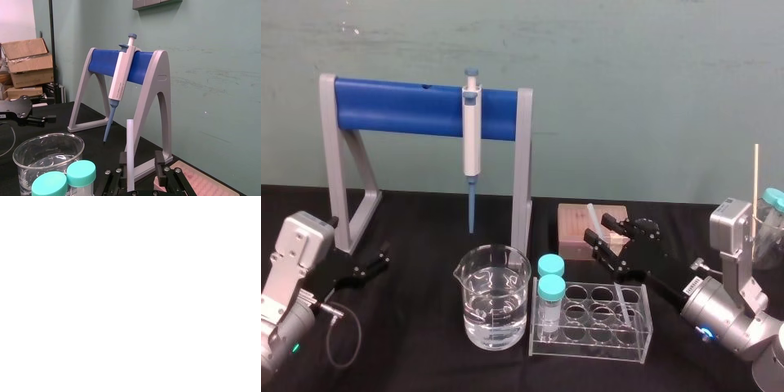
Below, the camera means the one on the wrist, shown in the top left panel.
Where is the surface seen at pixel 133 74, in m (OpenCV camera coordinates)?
(0.003, -0.056, 0.343)

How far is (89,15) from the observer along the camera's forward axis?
3.768 feet

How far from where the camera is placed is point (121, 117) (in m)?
1.031

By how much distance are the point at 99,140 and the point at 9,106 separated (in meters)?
0.245

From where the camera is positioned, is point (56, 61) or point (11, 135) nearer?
point (11, 135)

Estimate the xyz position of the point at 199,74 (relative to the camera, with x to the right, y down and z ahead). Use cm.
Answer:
(26.6, -10.5, 63.4)

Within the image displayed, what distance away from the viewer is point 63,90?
5.360 feet

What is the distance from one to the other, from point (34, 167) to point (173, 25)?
0.702 meters

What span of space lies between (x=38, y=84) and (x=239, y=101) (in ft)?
5.801

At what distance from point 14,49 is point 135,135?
1716 mm

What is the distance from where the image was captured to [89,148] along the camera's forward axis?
17.51 inches

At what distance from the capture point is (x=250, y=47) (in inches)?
19.86

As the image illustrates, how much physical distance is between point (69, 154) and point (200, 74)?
55.5 centimetres

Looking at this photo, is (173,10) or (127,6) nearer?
(173,10)

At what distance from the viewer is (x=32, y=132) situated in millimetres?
502

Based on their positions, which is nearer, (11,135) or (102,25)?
(11,135)

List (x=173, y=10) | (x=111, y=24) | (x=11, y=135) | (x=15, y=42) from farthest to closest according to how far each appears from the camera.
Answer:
(x=15, y=42), (x=111, y=24), (x=173, y=10), (x=11, y=135)

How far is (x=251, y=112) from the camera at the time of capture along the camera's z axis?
52.3cm

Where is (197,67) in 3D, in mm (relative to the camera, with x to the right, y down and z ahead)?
(259, -132, 634)

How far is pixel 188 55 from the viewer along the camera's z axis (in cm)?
65.6

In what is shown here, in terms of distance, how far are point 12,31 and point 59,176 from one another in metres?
2.572

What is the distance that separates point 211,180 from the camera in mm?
287

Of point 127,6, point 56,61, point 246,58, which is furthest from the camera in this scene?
point 56,61
